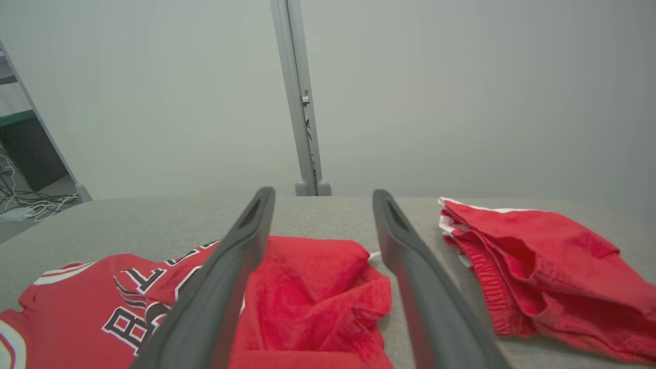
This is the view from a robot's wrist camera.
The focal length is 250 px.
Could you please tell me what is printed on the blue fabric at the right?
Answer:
The fabric at the right is actually red rather than blue, and no printing can be seen on it.
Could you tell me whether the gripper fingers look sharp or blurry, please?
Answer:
They look somewhat blurry.
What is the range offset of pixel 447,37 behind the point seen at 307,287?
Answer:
30.4 centimeters
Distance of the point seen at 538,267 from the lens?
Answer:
16.3 centimeters
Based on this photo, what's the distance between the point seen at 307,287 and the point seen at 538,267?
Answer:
17.3 centimeters
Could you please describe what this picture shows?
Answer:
Two gripper fingers reach over a grey surface where some crumpled clothing lies in front of a pale partition.
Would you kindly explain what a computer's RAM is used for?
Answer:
RAM temporarily holds the data and programs that a computer is actively using.
